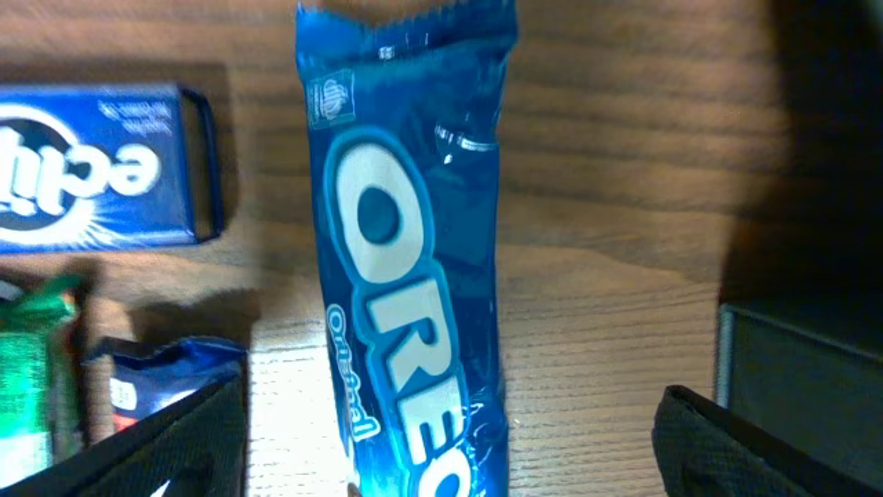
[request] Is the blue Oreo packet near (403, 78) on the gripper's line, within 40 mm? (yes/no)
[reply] no
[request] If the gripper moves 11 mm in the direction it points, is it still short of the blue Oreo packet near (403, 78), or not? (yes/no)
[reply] yes
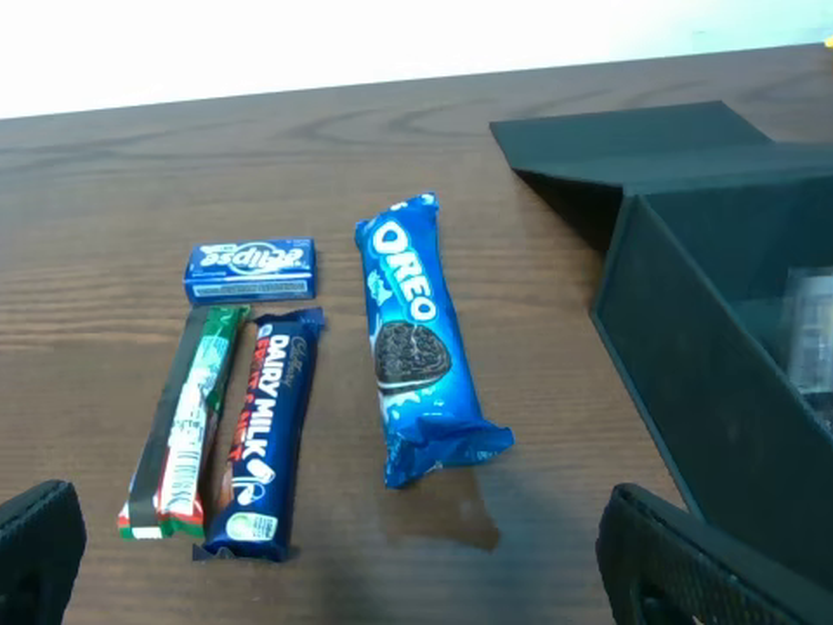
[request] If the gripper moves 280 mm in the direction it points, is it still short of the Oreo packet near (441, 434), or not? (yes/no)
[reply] no
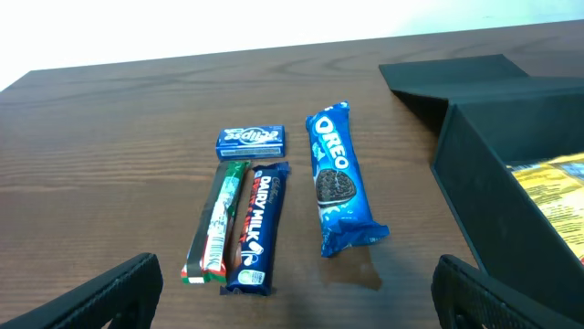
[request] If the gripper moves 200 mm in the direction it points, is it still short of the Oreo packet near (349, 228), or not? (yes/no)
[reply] no
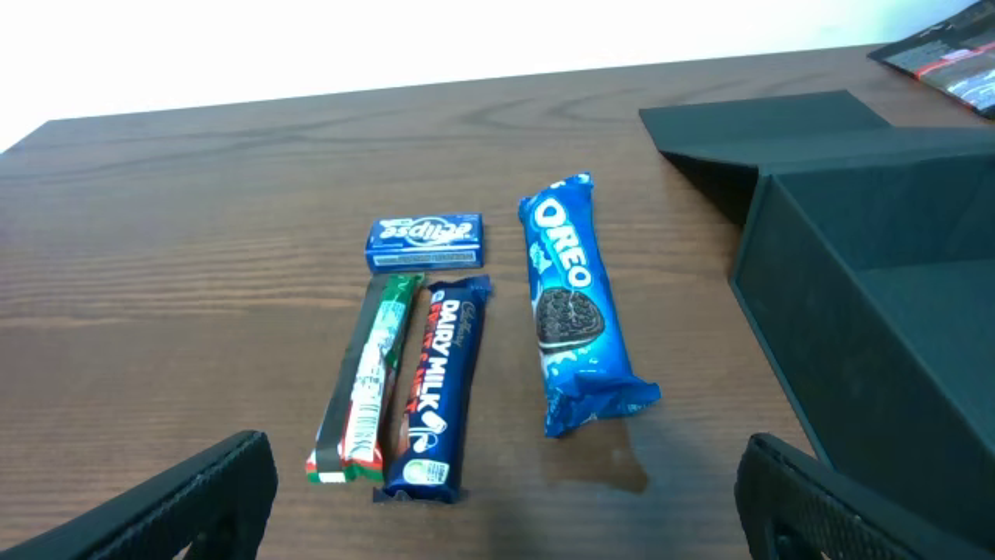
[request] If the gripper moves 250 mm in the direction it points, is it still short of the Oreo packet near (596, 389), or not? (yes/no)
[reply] no
